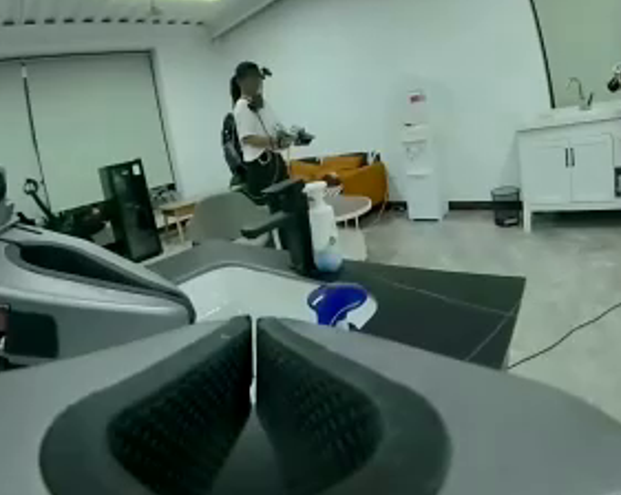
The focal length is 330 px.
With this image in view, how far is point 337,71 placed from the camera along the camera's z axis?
3.211 meters

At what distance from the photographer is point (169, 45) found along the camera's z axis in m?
3.606

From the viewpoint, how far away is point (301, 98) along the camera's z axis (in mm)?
3593

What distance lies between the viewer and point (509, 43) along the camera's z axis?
7.360ft

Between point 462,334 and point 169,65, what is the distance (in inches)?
180.05

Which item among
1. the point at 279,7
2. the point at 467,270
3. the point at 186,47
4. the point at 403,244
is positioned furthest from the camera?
the point at 186,47

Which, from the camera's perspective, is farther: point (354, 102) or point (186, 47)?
point (186, 47)

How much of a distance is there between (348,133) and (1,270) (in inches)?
141.94

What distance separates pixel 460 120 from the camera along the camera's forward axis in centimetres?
274.6

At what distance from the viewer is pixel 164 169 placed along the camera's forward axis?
4062 millimetres

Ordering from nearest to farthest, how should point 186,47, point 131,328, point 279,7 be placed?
1. point 131,328
2. point 279,7
3. point 186,47

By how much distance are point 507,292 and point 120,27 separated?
4618 mm

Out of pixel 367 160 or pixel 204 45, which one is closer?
pixel 367 160

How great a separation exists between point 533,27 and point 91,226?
177.32 inches

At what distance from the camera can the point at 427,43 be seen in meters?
2.596

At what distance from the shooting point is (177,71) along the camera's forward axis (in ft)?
12.413

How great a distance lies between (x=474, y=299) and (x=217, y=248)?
0.657 metres

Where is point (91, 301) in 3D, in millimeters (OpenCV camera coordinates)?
(-86, 26, 121)

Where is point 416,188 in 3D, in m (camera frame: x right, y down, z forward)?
(0.959, -0.494, 2.971)

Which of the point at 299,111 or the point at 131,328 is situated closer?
the point at 131,328

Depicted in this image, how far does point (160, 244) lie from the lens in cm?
328.7

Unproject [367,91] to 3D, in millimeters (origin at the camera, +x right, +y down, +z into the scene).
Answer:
(621, -1527, 3120)

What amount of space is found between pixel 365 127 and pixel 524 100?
1517 mm
